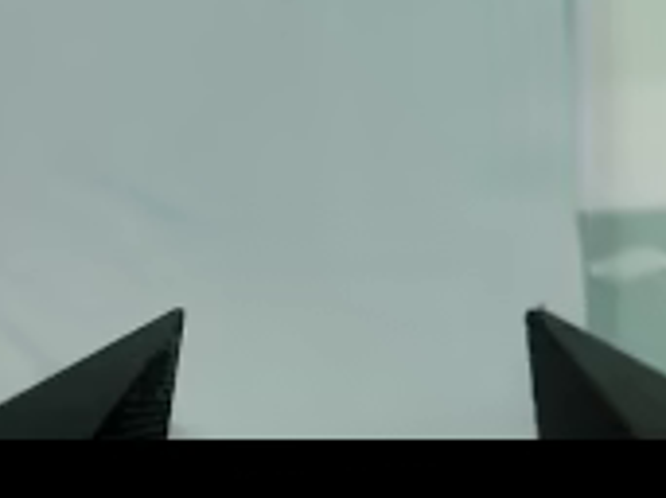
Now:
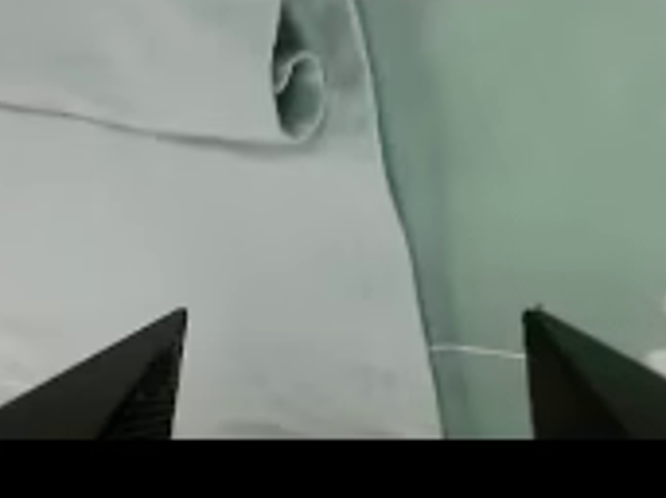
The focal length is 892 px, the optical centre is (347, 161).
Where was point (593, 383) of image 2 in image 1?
on the gripper
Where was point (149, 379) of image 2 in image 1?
on the gripper
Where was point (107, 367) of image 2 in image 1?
on the gripper
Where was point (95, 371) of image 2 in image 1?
on the gripper
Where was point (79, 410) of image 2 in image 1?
on the gripper
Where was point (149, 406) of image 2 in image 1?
on the gripper
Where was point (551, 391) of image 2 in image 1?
on the gripper
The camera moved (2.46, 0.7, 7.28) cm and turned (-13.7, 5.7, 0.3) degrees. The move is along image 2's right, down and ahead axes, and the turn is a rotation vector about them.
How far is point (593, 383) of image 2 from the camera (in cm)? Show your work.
Match in image 1: it moves with the camera, so can't triangulate
Depth: about 15.6 cm
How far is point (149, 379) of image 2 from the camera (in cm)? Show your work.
Match in image 1: it moves with the camera, so can't triangulate
Depth: about 16.6 cm
